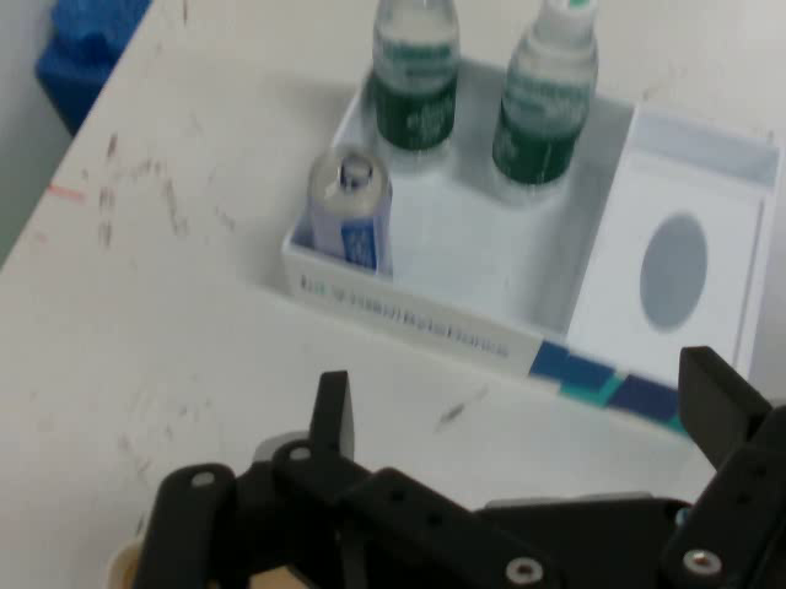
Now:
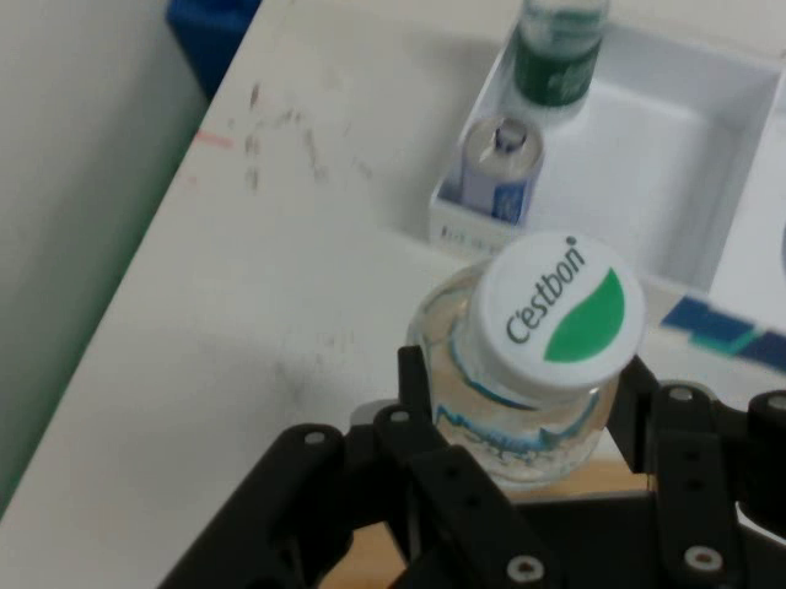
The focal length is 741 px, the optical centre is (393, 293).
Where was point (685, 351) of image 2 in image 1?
[558, 402]
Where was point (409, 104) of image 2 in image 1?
[275, 153]
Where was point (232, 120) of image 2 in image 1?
[86, 172]
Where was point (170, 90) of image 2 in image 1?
[41, 146]
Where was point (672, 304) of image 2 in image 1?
[535, 351]
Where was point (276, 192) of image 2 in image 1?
[131, 245]
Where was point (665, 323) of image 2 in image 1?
[533, 372]
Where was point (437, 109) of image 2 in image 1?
[305, 158]
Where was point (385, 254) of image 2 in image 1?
[246, 308]
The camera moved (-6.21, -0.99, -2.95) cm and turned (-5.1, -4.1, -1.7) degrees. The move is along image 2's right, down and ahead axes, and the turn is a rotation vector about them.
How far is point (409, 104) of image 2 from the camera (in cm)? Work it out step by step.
Same point in image 1: (275, 153)
Lens distortion: small
Without the rotation = (275, 153) rotated by (5.1, 4.1, 1.7) degrees = (332, 82)
Shift in x = 332 - 409 = -77 px
Pixels from centre = 332 - 393 = -61 px
Depth = (focal length * move right - pixels from centre * move ahead) / shift = (741 * (-6.21) - (-61) * (-2.95)) / (-77) = (-4601.61 - 179.95) / (-77) = -4781.56 / (-77) = 62.1 cm
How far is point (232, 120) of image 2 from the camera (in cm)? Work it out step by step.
Same point in image 1: (86, 172)
Lens distortion: small
Without the rotation = (86, 172) rotated by (5.1, 4.1, 1.7) degrees = (146, 99)
Shift in x = 146 - 232 = -86 px
Pixels from centre = 146 - 393 = -247 px
Depth = (focal length * move right - pixels from centre * move ahead) / shift = (741 * (-6.21) - (-247) * (-2.95)) / (-86) = (-4601.61 - 728.65) / (-86) = -5330.26 / (-86) = 62.0 cm
